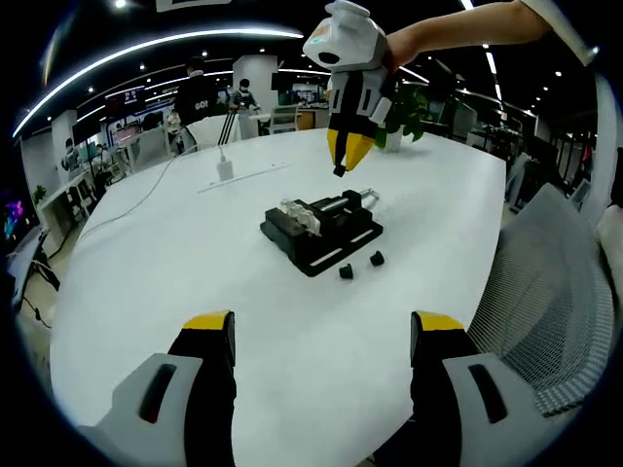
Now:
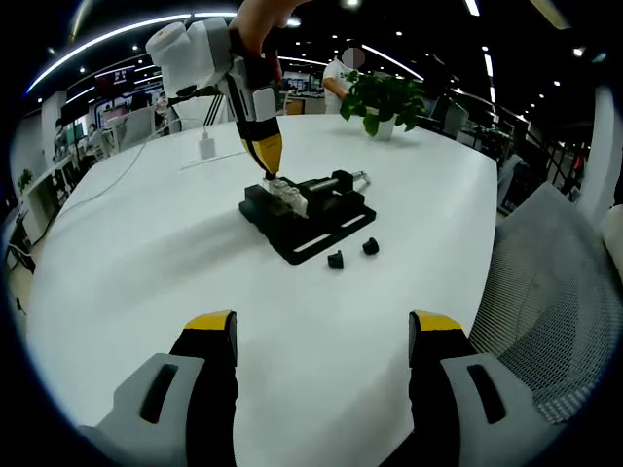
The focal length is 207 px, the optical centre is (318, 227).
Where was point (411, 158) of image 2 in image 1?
[419, 168]
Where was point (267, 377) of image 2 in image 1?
[288, 369]
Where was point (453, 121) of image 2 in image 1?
[462, 122]
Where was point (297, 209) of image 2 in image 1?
[312, 229]
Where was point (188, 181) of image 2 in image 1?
[210, 203]
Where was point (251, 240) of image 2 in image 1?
[271, 257]
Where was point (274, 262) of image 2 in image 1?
[291, 275]
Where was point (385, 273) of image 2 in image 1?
[390, 282]
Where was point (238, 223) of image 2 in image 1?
[259, 241]
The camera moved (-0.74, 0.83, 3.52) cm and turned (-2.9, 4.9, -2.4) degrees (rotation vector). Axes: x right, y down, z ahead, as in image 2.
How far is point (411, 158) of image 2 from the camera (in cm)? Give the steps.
In image 1: (419, 168)
Lens distortion: too large to triangulate
Depth by eye ≈ 60.9 cm
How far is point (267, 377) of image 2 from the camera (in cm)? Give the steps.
In image 1: (288, 369)
Lens distortion: too large to triangulate
Depth by eye ≈ 11.7 cm
